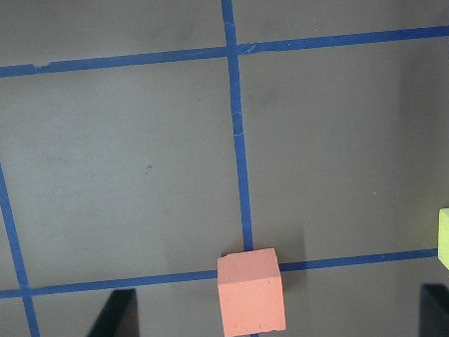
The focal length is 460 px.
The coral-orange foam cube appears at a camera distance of 0.440 meters.
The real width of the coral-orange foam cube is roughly 0.058 meters.
